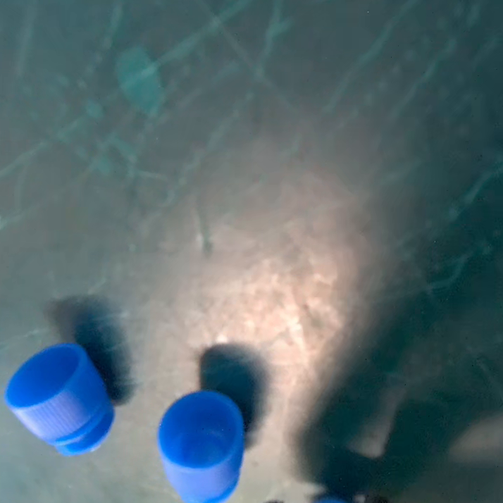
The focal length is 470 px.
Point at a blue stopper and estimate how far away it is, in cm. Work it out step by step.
Pixel: (203, 422)
Opposite edges: (160, 450), (243, 450)
Size in the image = 243 − 160 = 83 px
Actual size ≈ 1.5 cm
Distance = focal length × actual size ÷ size in the image = 470 × 1.5 ÷ 83 = 8.5 cm
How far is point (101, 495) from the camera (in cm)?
13.5
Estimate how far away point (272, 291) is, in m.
0.078
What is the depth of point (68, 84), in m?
0.070
